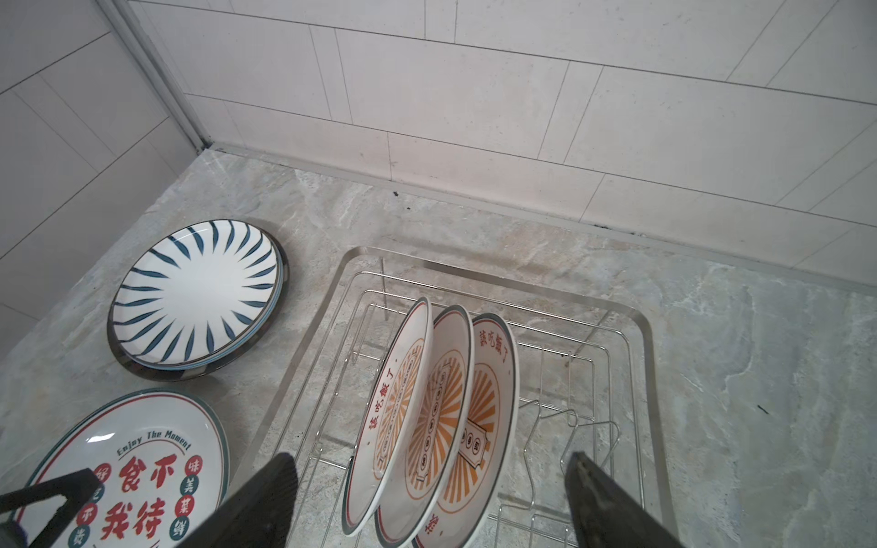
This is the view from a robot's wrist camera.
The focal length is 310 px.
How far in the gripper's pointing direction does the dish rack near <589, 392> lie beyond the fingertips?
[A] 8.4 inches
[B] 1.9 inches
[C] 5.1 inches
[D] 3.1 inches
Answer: A
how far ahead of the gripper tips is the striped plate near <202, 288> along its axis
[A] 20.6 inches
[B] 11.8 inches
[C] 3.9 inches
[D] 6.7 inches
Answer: B
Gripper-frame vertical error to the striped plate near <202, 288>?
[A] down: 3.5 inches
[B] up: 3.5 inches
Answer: A
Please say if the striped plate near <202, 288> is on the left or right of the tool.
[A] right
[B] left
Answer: B
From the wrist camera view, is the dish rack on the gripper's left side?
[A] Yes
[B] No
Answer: B
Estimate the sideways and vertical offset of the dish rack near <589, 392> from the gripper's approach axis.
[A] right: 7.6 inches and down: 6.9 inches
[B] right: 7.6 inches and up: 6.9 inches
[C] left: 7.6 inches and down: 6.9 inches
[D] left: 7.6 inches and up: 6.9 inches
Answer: A
